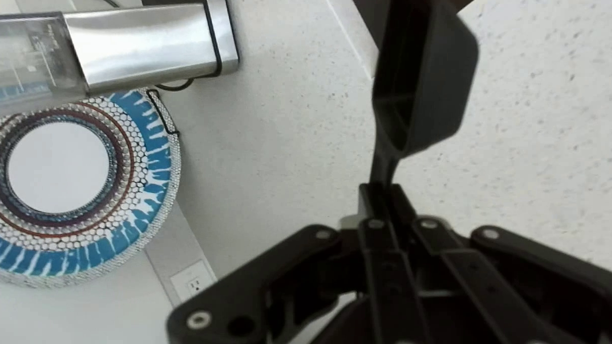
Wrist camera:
- Would you say the point at (462, 248) lies more than 2 inches from where the camera is? Format: JSON
- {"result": true}
- distance camera the point at (8, 203)
Give it in inches. Format: JSON
- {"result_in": 26.1}
- Which has the larger depth value, the point at (189, 125) or the black spoon seen at (443, 96)? Format: JSON
- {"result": "point at (189, 125)"}
- Which is farther out, the pale desk seen at (541, 180) or the point at (218, 305)? Format: JSON
- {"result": "pale desk seen at (541, 180)"}
- Please tell me the depth of the point at (490, 88) as seen from the camera. Give it in inches. Format: JSON
- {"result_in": 11.3}
- Camera-to-point at (180, 58) range in inches? Format: JSON
- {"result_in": 17.5}
- Is the point at (610, 177) less than 20 inches away from where the picture was taken? Format: JSON
- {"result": true}
- Based on this photo, what's the distance between the pale desk seen at (541, 180) and the point at (189, 125) in inches? Format: JSON
- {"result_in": 22.7}
